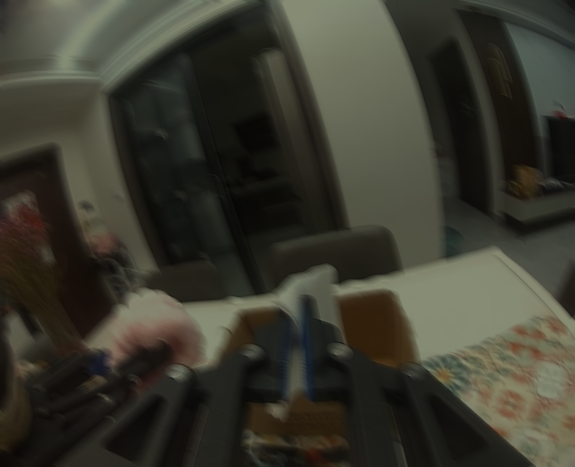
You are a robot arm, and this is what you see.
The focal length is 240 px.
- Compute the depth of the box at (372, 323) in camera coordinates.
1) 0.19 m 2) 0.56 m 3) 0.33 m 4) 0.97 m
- 3
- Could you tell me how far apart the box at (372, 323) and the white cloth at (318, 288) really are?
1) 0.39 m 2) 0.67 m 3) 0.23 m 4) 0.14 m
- 3
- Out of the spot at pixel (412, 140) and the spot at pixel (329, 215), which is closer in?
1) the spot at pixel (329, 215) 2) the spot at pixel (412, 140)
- 2
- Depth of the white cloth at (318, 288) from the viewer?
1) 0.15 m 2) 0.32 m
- 1
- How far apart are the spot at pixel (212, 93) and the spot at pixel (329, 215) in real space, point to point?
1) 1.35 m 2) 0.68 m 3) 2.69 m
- 3
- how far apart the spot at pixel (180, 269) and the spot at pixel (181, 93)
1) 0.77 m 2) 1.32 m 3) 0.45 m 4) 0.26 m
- 2
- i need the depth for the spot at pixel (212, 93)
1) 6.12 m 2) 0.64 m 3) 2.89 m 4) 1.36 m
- 3
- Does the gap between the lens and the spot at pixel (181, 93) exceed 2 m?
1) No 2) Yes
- 1
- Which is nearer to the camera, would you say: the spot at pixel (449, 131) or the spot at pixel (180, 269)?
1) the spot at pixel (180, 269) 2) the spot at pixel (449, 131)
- 1
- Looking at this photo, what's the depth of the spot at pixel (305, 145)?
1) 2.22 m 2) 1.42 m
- 2
